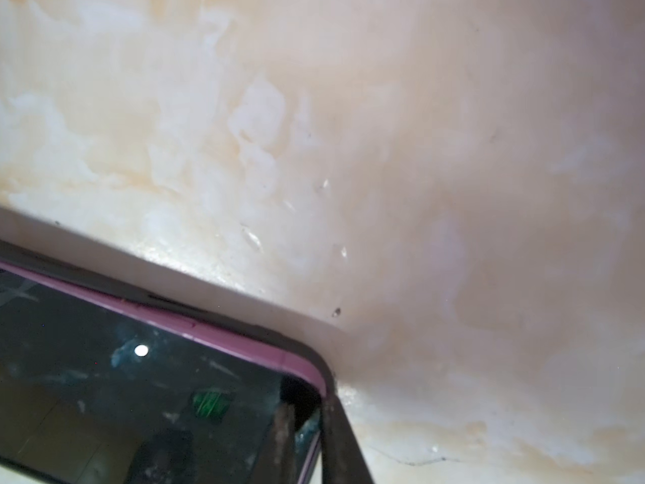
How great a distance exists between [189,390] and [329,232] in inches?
2.42

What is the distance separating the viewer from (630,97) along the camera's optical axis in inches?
3.45

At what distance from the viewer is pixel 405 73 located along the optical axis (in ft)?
0.29

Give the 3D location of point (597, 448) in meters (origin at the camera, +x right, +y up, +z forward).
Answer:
(0.082, -0.057, 0.110)

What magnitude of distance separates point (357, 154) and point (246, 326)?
5.9 cm

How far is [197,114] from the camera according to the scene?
0.09 meters

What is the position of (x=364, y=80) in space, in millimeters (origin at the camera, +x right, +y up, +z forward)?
(11, 41, 90)

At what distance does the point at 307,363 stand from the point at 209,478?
2.02 inches

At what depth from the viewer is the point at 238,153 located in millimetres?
96

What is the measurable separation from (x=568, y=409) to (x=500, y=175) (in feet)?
0.23

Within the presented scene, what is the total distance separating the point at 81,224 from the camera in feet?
0.34

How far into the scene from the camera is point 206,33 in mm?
89

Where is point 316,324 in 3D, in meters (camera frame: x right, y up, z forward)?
(-0.002, -0.024, 0.106)

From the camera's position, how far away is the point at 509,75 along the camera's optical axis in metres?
0.09

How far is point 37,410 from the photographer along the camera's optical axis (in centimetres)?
11.0

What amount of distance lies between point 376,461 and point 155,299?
3.40 inches

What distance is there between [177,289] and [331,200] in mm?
55

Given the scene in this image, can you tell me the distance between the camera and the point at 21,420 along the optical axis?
112 millimetres
